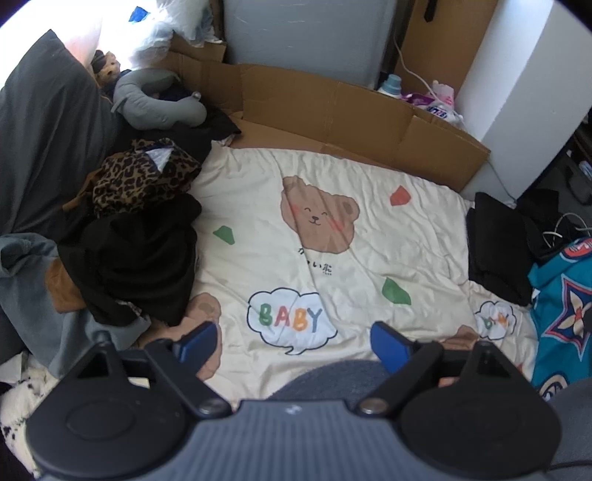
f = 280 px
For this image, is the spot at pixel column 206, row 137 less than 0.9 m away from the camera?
yes

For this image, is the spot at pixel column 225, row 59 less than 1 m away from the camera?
yes

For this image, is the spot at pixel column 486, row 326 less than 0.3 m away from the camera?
no

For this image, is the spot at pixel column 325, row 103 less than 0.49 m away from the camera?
no

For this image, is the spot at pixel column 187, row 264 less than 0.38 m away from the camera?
no

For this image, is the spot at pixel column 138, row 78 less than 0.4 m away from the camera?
no

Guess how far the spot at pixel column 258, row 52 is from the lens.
roughly 0.595 m

